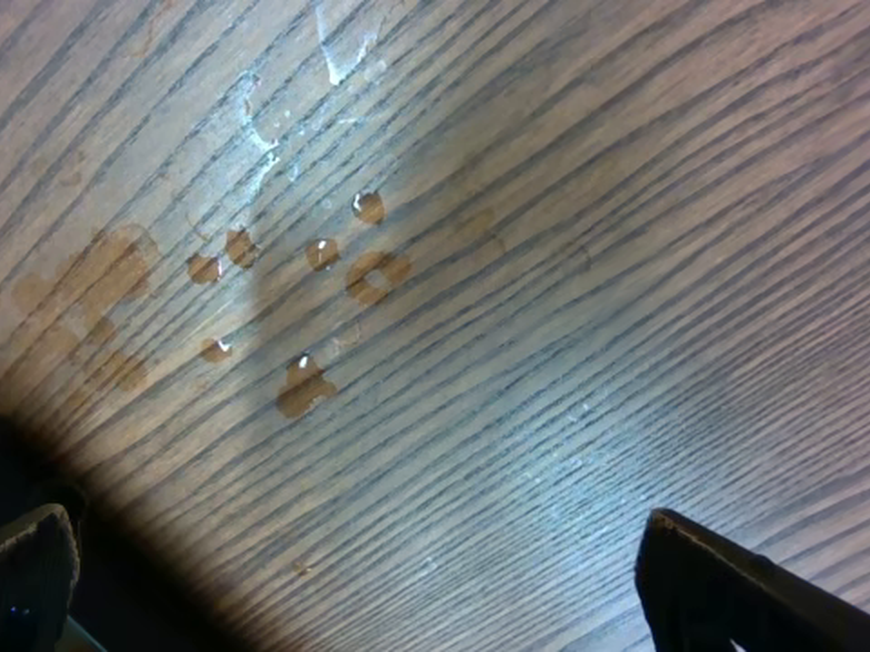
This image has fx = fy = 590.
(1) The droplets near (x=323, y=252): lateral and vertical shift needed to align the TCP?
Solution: 10 mm to the left and 17 mm up
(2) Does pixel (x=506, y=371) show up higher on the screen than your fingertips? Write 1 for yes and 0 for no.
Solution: 1
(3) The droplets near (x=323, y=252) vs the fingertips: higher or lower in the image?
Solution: higher
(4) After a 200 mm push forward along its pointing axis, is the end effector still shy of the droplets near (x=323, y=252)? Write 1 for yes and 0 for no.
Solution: 0
